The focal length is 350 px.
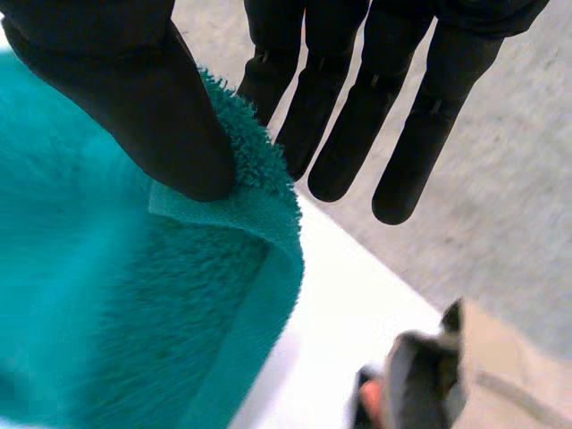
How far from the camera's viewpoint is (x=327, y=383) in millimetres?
338

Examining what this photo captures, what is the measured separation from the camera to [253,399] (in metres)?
0.28

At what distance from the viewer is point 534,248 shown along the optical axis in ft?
1.71

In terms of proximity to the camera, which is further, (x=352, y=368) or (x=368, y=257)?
(x=368, y=257)

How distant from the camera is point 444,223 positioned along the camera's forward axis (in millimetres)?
566

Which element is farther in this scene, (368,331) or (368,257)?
(368,257)

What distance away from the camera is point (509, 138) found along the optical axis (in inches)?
19.76

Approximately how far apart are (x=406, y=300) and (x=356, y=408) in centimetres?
28.3

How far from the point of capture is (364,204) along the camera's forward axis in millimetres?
601

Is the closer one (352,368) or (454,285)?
(352,368)

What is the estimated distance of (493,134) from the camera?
1.674 ft

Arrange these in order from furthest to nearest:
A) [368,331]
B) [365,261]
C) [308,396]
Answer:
[365,261] > [368,331] > [308,396]

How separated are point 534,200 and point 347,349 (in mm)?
356

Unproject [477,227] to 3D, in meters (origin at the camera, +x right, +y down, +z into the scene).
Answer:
(0.310, 0.025, 0.557)

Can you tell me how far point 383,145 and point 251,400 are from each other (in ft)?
1.40

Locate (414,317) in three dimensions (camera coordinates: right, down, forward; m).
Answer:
(0.201, 0.163, 0.538)

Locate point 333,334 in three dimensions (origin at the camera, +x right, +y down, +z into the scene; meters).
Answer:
(0.058, 0.141, 0.401)

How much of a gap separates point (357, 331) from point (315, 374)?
11.0 centimetres

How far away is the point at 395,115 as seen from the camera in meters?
0.55

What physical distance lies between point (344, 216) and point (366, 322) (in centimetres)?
21.2

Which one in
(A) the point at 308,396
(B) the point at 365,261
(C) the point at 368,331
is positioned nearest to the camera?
(A) the point at 308,396

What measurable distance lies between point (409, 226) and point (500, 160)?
6.47 inches

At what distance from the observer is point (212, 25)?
2.141 ft
